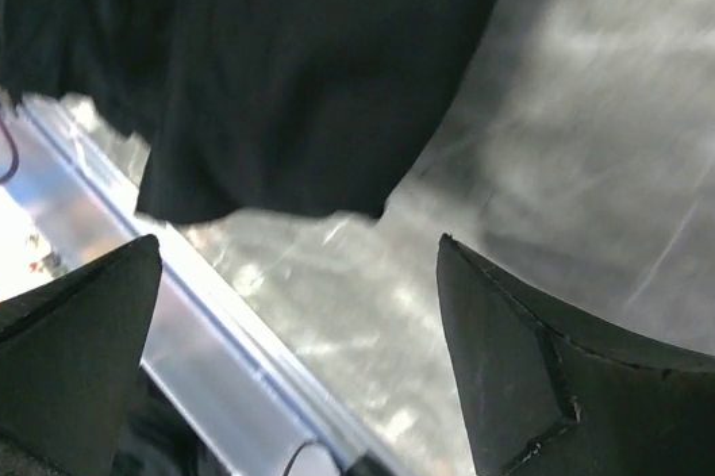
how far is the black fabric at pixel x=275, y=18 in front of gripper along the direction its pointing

To be level with the black fabric at pixel x=275, y=18, the gripper must still advance 1.5 inches.

